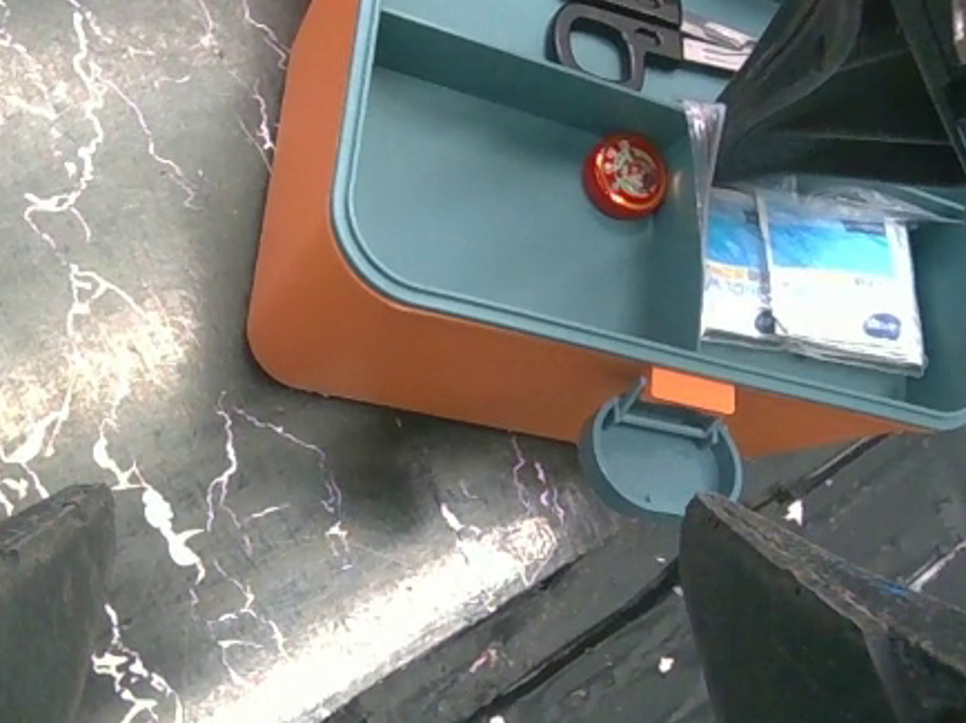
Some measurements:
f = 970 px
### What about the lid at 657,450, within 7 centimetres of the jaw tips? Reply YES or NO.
NO

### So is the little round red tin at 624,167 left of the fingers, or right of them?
right

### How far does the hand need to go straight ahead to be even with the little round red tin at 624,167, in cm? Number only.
15.3

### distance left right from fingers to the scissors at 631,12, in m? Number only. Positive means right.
0.073

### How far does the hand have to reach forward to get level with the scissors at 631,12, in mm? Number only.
206

